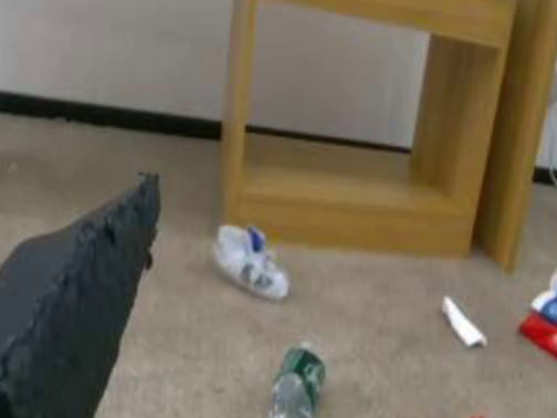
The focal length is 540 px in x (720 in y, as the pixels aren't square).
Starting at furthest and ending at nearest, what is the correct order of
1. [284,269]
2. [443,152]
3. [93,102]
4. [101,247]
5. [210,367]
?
[93,102]
[443,152]
[284,269]
[210,367]
[101,247]

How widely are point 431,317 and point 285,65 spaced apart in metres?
0.880

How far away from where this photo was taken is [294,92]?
5.563 ft

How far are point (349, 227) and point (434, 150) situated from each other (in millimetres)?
374

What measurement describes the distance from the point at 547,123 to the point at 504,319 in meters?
1.051

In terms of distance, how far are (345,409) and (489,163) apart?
0.747 m

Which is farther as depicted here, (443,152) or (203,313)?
(443,152)

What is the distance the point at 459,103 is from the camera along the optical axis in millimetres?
1272

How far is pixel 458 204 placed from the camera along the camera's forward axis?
1.240 m

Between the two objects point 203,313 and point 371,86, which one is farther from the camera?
point 371,86

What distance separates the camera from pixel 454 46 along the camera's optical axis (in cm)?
132.0

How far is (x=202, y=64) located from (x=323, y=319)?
0.911m

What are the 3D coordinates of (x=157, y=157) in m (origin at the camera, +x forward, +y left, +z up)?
(1.495, 0.324, 0.107)

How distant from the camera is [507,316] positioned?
1037 millimetres

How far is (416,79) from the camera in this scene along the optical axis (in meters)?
1.732

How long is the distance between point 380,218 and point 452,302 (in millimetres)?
244

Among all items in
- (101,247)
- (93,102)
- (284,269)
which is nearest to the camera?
(101,247)

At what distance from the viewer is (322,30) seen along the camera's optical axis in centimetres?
166.3

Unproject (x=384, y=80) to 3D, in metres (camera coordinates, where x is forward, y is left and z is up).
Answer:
(1.721, -0.354, 0.321)

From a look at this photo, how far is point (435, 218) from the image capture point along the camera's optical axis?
1200 millimetres

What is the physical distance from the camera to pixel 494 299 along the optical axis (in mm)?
1091

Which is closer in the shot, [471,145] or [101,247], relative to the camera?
[101,247]

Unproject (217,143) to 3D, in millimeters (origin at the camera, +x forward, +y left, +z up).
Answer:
(1669, 182, 154)
